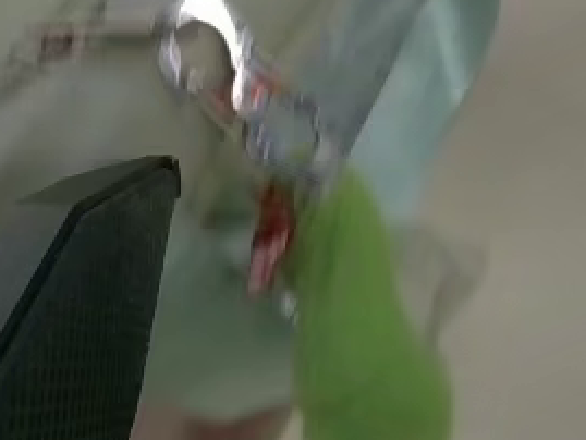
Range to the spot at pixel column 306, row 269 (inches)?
Close to 5.2 inches.
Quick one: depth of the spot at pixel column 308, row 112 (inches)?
Roughly 4.6 inches from the viewpoint.
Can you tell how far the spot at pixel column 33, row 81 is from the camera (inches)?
4.9 inches from the camera.
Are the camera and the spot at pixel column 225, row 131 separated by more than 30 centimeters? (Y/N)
N
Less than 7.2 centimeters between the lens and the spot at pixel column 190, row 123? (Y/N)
N
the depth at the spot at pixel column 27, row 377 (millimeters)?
It's about 69 millimeters away.
